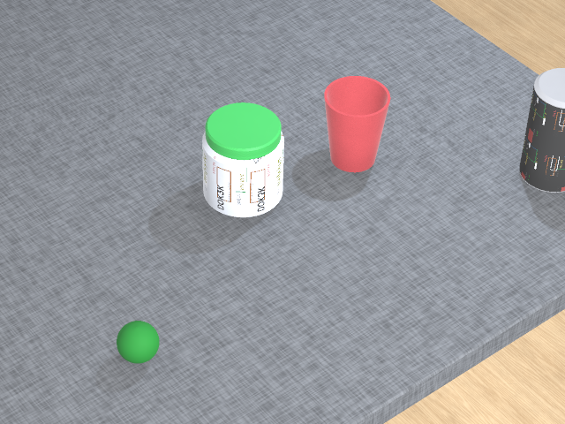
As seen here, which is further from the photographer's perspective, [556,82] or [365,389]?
[556,82]

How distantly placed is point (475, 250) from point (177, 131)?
1.183 ft

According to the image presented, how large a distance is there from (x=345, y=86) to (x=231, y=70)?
0.191 m

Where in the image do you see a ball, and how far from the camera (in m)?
(138, 342), 1.325 m

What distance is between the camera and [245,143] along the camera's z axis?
4.729ft

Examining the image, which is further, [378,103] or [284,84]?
[284,84]

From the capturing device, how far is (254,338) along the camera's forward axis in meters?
1.378

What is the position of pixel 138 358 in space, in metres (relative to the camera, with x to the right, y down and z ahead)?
(-0.133, 0.134, 1.330)

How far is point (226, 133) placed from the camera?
57.15 inches

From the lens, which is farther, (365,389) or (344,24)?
(344,24)

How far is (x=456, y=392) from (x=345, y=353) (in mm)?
1004

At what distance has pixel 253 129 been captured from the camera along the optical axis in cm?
145.8

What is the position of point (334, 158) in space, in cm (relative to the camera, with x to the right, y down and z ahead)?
(5.5, -5.7, 155.6)

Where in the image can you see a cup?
(353,131)

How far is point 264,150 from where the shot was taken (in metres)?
1.443

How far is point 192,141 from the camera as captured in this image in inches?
62.50

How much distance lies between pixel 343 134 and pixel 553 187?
0.230 meters

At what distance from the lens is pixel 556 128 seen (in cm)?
147.5

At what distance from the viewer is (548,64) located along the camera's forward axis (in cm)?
298.0
